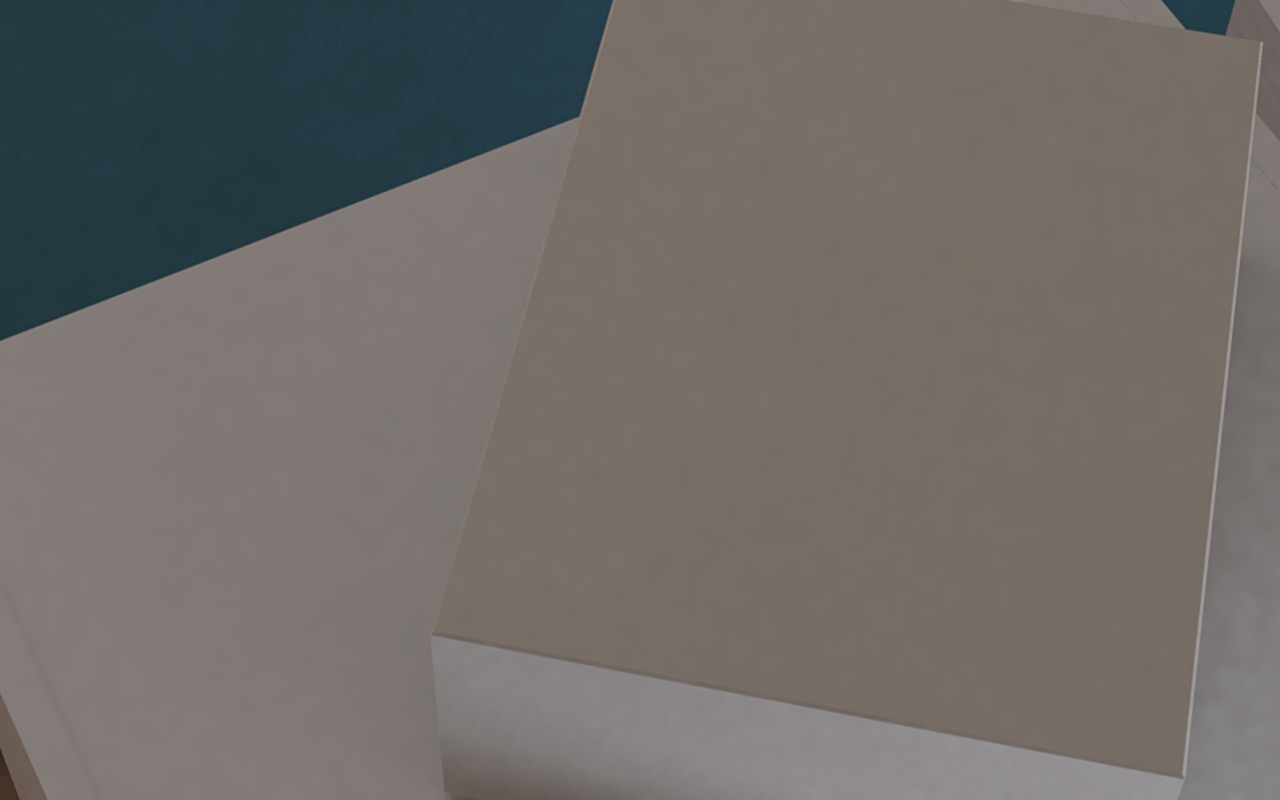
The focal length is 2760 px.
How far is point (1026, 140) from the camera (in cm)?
70.3
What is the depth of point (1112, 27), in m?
0.726
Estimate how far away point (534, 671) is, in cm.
62.4
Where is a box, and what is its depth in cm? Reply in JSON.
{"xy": [859, 414], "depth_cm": 65.5}
